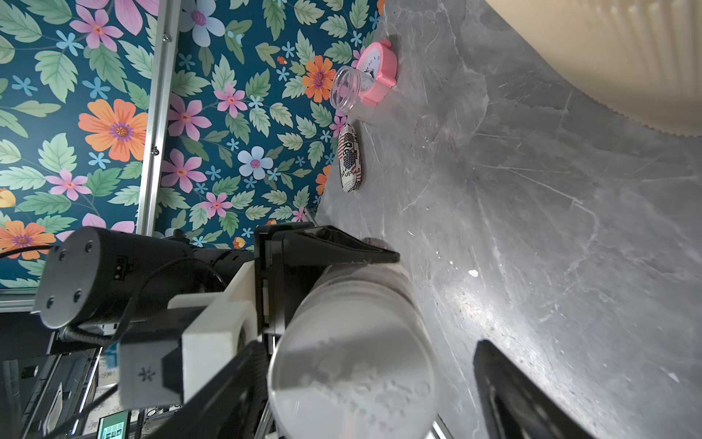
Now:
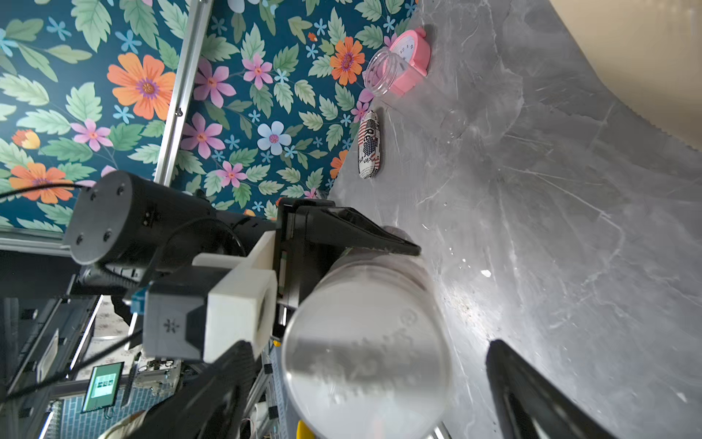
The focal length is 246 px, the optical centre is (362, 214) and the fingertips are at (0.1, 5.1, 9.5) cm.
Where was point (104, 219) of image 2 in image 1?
[73, 278]
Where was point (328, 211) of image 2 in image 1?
[304, 233]
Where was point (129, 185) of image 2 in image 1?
[96, 241]
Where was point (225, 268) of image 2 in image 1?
[200, 306]
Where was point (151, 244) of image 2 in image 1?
[125, 296]
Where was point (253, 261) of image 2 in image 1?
[230, 294]
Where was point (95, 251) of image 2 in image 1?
[66, 314]
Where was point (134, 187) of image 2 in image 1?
[102, 242]
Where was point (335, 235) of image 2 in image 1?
[312, 255]
